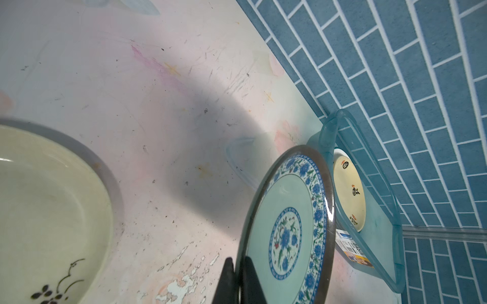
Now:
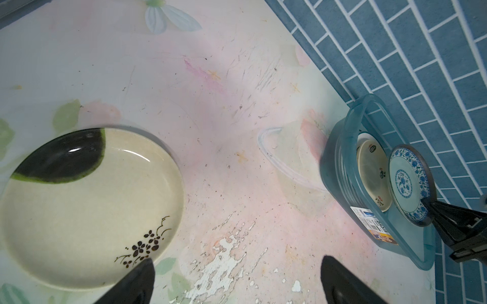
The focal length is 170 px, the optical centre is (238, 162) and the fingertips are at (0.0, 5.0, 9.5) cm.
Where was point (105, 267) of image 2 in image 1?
out of view
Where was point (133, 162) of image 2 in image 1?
[25, 178]
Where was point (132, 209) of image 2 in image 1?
[13, 253]
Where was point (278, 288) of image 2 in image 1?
out of view
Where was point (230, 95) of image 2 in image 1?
[193, 96]
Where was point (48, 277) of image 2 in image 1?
out of view
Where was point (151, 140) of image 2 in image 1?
[62, 145]
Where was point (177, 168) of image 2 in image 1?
[104, 187]
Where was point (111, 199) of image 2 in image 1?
out of view
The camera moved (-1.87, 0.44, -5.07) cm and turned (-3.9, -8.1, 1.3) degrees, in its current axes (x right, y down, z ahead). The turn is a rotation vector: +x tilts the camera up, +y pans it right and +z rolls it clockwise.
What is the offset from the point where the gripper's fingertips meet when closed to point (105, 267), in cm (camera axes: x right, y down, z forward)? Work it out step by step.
Match in image 1: out of view, so can't triangulate
Depth by eye ≈ 17.4 cm
Right of the camera ≈ -13.6 cm
Down from the camera ≈ 10.0 cm
From the fingertips = (right, down, depth) − fingertips = (-13.6, 10.0, 17.4) − (0.0, 5.0, 9.5) = (-13.6, 5.0, 7.9) cm
Between the fingers? no
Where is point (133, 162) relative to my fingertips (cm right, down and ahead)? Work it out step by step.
Match in image 1: (25, 178)
Lens distortion: small
Without the rotation = (25, 178) rotated by (3.9, 8.1, -1.3) degrees = (79, 169)
Shift in x = 79 − 133 = -54 px
Pixels from centre = 79 − 238 = -159 px
Depth = (focal length × move right − pixels from centre × move ahead) / shift = (170 × (-1.87) − (-159) × (-5.07)) / (-54) = (-317.9 − 806.13) / (-54) = -1124.03 / (-54) = 20.8 cm
Right of the camera = (x − centre x) × depth / focal length = (133 − 238) × 20.8 / 170 = -12.8 cm
Down from the camera = (y − centre y) × depth / focal length = (162 − 162) × 20.8 / 170 = 0.0 cm
From the fingertips = (right, down, depth) − fingertips = (-12.8, 0.0, 20.8) − (0.0, 5.0, 9.5) = (-12.8, -5.0, 11.3) cm
Between the fingers? no
